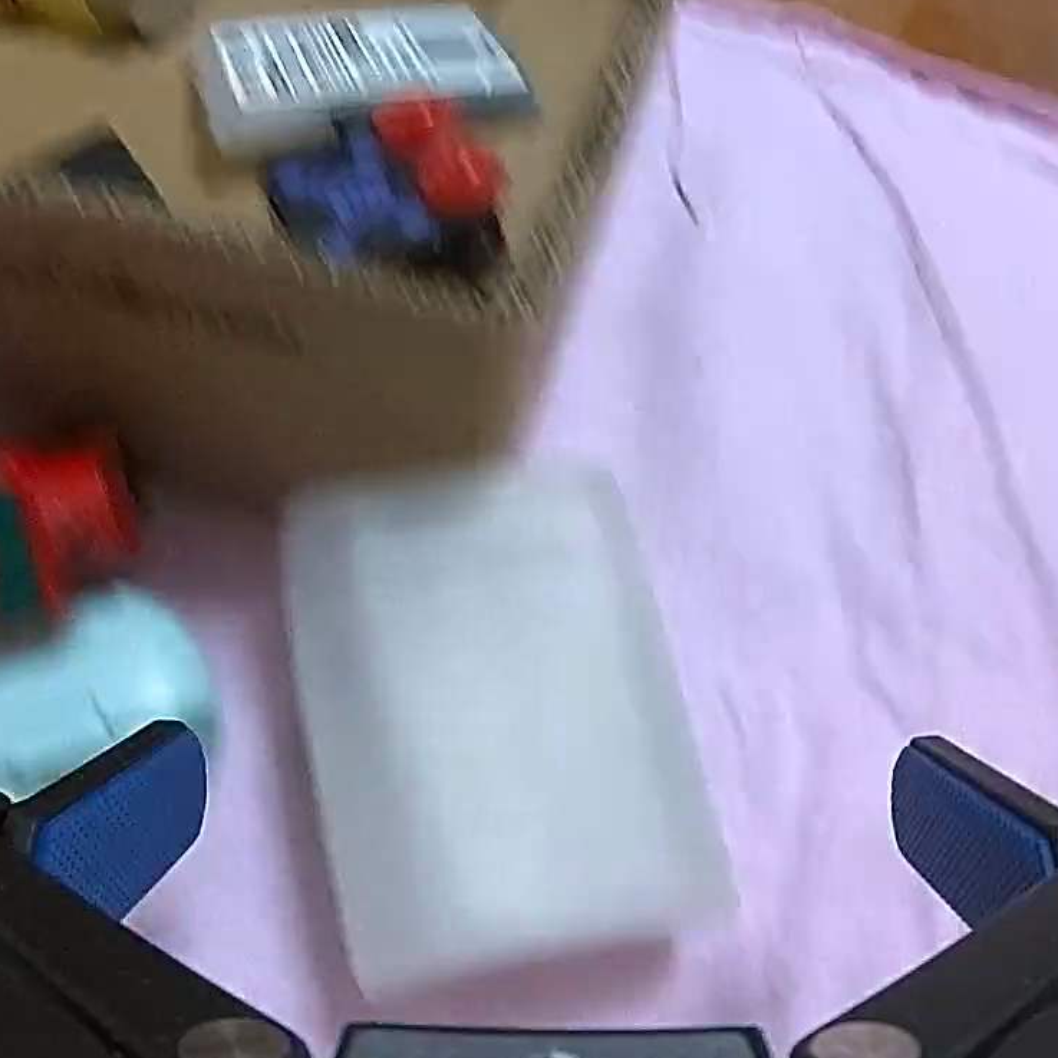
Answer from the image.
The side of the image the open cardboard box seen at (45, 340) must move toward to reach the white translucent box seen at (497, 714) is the right.
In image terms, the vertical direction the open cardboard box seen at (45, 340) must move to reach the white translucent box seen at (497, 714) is down.
